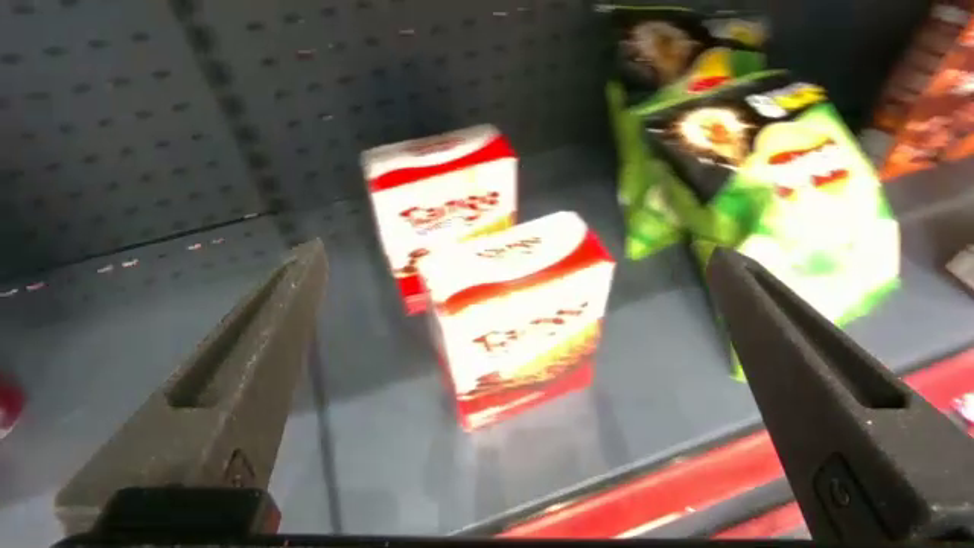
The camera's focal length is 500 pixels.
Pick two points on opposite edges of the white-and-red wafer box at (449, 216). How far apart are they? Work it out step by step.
Physical size ~ 10.6 cm
Opposite edges: (380, 233), (516, 201)
Size in pixels = sqrt((516 - 380)**2 + (233 - 201)**2) = 140 px
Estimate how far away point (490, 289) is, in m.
0.265
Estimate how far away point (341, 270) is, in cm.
47.3
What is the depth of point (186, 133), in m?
0.365
